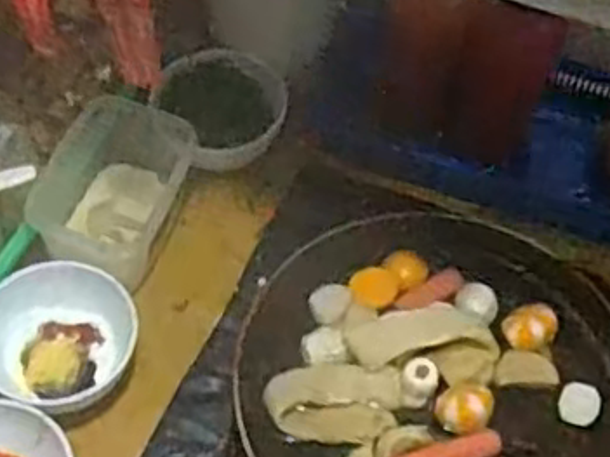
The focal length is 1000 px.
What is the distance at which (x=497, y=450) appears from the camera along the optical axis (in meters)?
0.582

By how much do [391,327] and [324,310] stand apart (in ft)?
0.141

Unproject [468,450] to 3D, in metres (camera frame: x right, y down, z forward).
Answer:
(0.094, 0.128, 0.583)

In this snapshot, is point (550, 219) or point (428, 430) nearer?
point (428, 430)

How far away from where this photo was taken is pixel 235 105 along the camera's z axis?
719 mm

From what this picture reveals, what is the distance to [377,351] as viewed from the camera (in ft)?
2.009

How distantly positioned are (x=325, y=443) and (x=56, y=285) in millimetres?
188

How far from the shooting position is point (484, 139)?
732 mm

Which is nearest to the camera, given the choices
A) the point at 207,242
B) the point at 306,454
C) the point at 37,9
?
the point at 37,9

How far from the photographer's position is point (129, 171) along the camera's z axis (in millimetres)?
671

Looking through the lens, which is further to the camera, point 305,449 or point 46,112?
point 46,112

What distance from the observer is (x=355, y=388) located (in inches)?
23.59

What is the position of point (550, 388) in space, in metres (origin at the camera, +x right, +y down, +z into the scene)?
(0.147, 0.096, 0.611)

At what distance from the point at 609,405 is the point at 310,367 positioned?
6.98 inches

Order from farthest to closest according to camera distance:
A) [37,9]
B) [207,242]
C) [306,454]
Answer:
[207,242], [306,454], [37,9]

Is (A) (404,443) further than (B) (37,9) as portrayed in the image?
Yes

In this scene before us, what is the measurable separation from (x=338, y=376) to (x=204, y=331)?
3.75 inches

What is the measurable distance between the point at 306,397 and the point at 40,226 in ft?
0.641

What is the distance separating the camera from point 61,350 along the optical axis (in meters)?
0.603

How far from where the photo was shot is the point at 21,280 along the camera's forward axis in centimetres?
59.6

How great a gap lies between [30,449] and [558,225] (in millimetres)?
388

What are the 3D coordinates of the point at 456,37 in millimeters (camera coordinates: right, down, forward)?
(109, -138, 725)

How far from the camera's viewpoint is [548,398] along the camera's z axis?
0.609m
